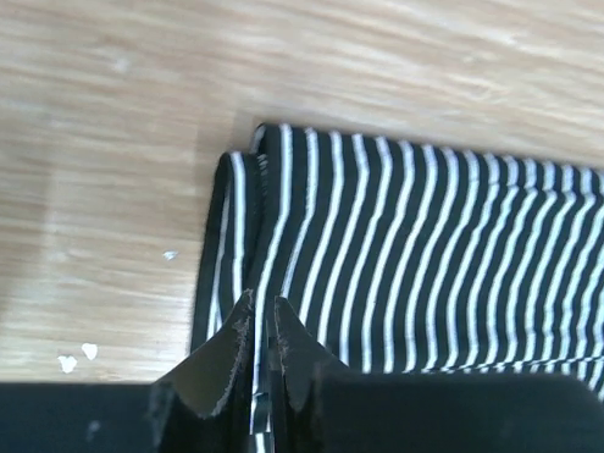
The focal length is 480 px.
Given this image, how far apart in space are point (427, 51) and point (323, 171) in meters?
0.064

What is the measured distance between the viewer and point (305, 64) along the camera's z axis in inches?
7.16

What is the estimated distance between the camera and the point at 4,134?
0.532ft

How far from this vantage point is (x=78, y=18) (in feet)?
0.525

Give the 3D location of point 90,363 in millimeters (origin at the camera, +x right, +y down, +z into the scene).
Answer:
(-86, 56, 189)

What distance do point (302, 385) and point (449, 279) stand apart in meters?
0.154

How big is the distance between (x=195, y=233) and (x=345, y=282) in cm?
6.7

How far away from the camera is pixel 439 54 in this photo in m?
0.193

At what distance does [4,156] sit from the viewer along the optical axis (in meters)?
0.164

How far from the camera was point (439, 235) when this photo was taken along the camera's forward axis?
0.210 m

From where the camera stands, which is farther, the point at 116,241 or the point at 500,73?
the point at 500,73

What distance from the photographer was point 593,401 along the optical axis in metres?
0.035

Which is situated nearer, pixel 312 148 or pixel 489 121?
pixel 312 148

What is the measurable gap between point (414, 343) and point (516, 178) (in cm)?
8.5

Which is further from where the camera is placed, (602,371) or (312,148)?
(602,371)

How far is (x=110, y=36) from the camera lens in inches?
6.44

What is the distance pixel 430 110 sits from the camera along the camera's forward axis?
198mm

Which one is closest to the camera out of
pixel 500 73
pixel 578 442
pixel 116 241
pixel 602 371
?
pixel 578 442

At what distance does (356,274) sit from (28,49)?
0.148 m

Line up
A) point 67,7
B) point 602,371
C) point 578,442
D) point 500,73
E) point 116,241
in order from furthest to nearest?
point 602,371, point 500,73, point 116,241, point 67,7, point 578,442

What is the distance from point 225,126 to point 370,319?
104mm

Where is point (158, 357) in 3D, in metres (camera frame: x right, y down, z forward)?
(-0.060, 0.055, 0.195)

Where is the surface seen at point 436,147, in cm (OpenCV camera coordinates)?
(5.5, -3.2, 20.0)
